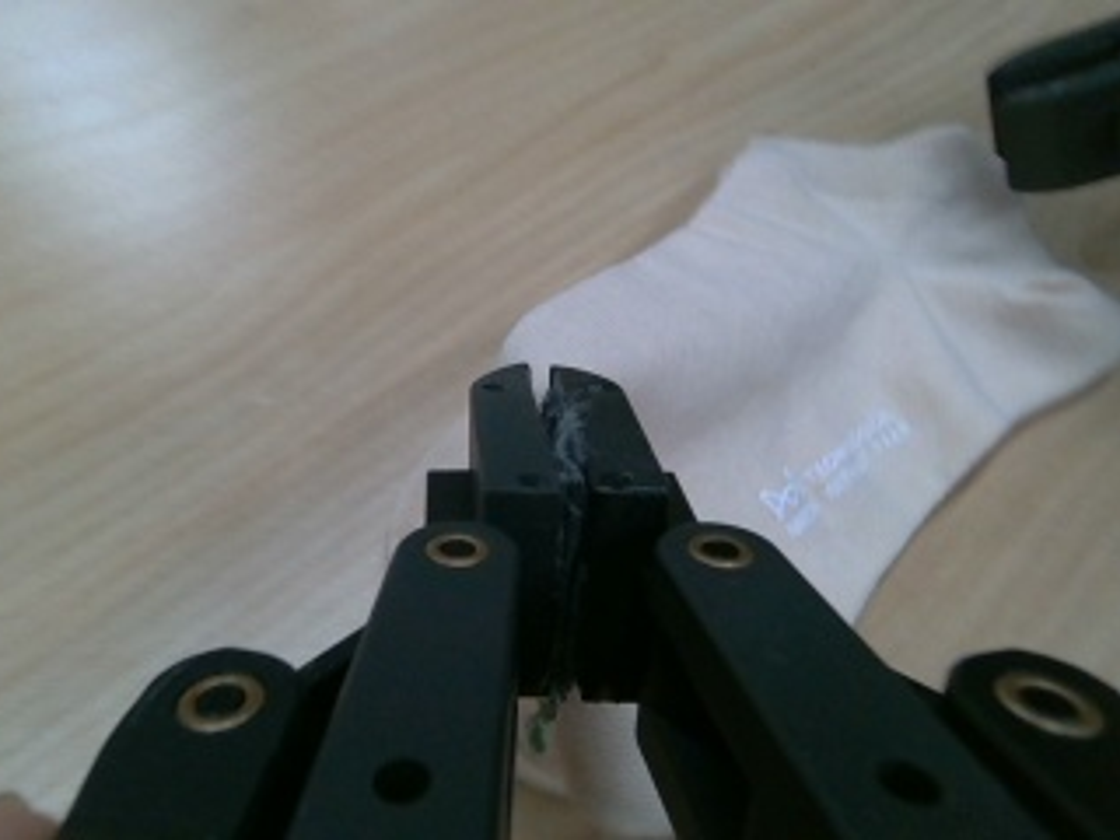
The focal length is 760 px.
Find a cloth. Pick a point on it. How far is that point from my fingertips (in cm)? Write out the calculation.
Where the fingertips would meet: pixel (530, 470), depth ≈ 11.4 cm
Cloth: pixel (845, 327), depth ≈ 17.7 cm
Ahead = object depth - fingertip depth = 17.7 - 11.4 = 6.3 cm
Right of the fingertips ≈ 7.9 cm
Down from the fingertips ≈ -2.9 cm
Distance = √(ahead² + right² + down²) = √(6.3² + 7.9² + (-2.9)²) = 10.5 cm
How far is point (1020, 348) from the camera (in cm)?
17.7
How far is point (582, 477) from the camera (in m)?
0.089
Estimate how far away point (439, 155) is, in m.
0.206
